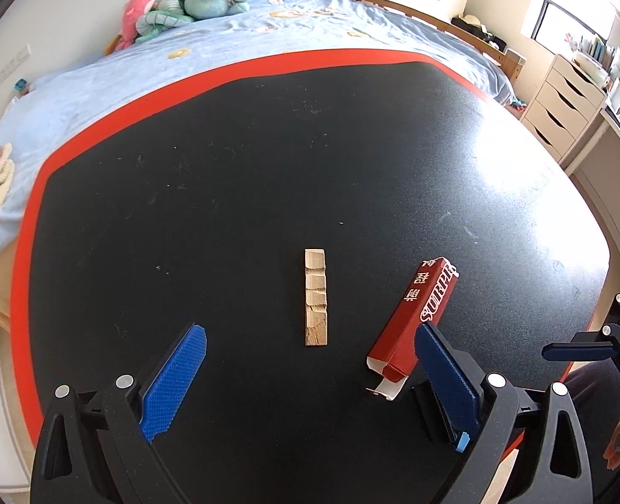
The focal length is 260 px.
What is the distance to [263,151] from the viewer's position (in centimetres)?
20.4

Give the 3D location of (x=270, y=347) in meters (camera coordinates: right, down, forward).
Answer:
(-0.022, 0.053, 0.136)

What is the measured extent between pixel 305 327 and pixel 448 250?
0.377 ft

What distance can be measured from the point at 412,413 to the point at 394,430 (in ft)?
0.046

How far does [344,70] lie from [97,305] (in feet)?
1.243

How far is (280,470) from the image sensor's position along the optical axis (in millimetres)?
104

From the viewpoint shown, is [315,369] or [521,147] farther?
[521,147]

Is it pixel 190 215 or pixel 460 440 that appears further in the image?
pixel 190 215

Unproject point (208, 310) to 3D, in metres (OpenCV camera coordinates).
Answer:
(-0.061, 0.035, 0.144)

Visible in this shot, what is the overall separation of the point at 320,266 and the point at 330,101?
0.194 metres

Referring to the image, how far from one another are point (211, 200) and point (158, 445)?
0.172 meters

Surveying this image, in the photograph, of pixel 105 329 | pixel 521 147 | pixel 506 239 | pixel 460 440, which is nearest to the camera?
pixel 460 440

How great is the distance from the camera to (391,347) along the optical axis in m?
0.126

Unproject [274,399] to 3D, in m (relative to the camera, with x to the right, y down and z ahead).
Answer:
(-0.019, 0.080, 0.123)

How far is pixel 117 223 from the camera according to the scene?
168 millimetres

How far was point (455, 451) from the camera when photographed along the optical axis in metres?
0.106

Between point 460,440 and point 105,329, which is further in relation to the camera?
point 105,329

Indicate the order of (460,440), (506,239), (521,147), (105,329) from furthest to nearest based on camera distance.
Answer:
(521,147)
(506,239)
(105,329)
(460,440)

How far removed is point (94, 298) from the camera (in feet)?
0.458

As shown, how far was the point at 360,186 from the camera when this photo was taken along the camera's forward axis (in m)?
0.191

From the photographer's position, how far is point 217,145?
0.679 ft

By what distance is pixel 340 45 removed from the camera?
1.619 ft

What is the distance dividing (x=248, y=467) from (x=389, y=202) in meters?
0.198
